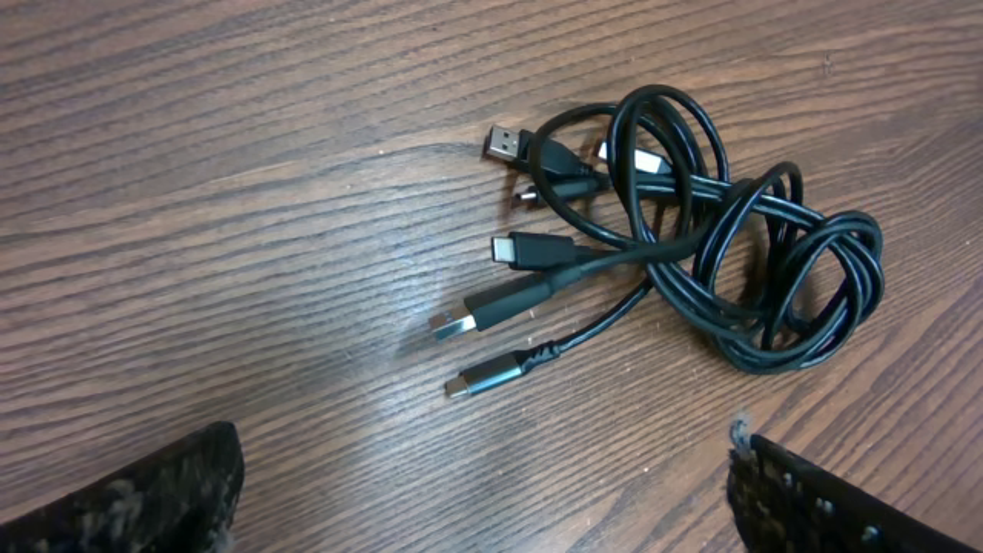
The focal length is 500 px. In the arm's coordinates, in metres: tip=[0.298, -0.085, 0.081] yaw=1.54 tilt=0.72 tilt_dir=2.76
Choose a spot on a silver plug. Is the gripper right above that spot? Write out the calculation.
Silver plug: at (503, 143)
Going straight down, the gripper lands at: (415, 420)
Gap right in the image ~ 0.031 m
Gap up in the image ~ 0.110 m
Image right, in the arm's axes = (cos(yaw), sin(yaw)) = (cos(1.54), sin(1.54)) = (0.031, 1.000)
Image up, in the arm's axes = (-sin(yaw), cos(yaw)) = (-1.000, 0.031)
Move = gap right * image right + gap up * image up = 0.031 * (0.031, 1.000) + 0.110 * (-1.000, 0.031) = (-0.109, 0.034) m
New position = tip + move = (0.298, -0.085) + (-0.109, 0.034) = (0.189, -0.051) m
Length of the move = sqrt((-0.109)**2 + 0.034**2) = 0.114 m
Lined up (within 0.02 m)? 0.114 >= 0.02, so no
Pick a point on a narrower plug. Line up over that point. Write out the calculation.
Narrower plug: at (512, 249)
Going straight down, the gripper lands at: (415, 420)
Gap right in the image ~ 0.020 m
Gap up in the image ~ 0.054 m
Image right, in the arm's axes = (cos(yaw), sin(yaw)) = (cos(1.54), sin(1.54)) = (0.031, 1.000)
Image up, in the arm's axes = (-sin(yaw), cos(yaw)) = (-1.000, 0.031)
Move = gap right * image right + gap up * image up = 0.020 * (0.031, 1.000) + 0.054 * (-1.000, 0.031) = (-0.053, 0.022) m
New position = tip + move = (0.298, -0.085) + (-0.053, 0.022) = (0.245, -0.063) m
Length of the move = sqrt((-0.053)**2 + 0.022**2) = 0.057 m
Lined up before moving (within 0.02 m)? 0.057 >= 0.02, so no
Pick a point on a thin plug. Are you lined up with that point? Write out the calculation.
Thin plug: at (469, 384)
Going straight down, the gripper lands at: (415, 420)
Gap right in the image ~ 0.019 m
Gap up in the image ~ 0.013 m
Image right, in the arm's axes = (cos(yaw), sin(yaw)) = (cos(1.54), sin(1.54)) = (0.031, 1.000)
Image up, in the arm's axes = (-sin(yaw), cos(yaw)) = (-1.000, 0.031)
Move = gap right * image right + gap up * image up = 0.019 * (0.031, 1.000) + 0.013 * (-1.000, 0.031) = (-0.012, 0.019) m
New position = tip + move = (0.298, -0.085) + (-0.012, 0.019) = (0.286, -0.066) m
Length of the move = sqrt((-0.012)**2 + 0.019**2) = 0.022 m
Lined up (within 0.02 m)? 0.022 >= 0.02, so no
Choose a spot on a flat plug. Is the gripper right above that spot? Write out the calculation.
Flat plug: at (453, 326)
Going straight down, the gripper lands at: (415, 420)
Gap right in the image ~ 0.004 m
Gap up in the image ~ 0.030 m
Image right, in the arm's axes = (cos(yaw), sin(yaw)) = (cos(1.54), sin(1.54)) = (0.031, 1.000)
Image up, in the arm's axes = (-sin(yaw), cos(yaw)) = (-1.000, 0.031)
Move = gap right * image right + gap up * image up = 0.004 * (0.031, 1.000) + 0.030 * (-1.000, 0.031) = (-0.030, 0.005) m
New position = tip + move = (0.298, -0.085) + (-0.030, 0.005) = (0.268, -0.080) m
Length of the move = sqrt((-0.030)**2 + 0.005**2) = 0.030 m
Lined up (within 0.02 m)? 0.030 >= 0.02, so no
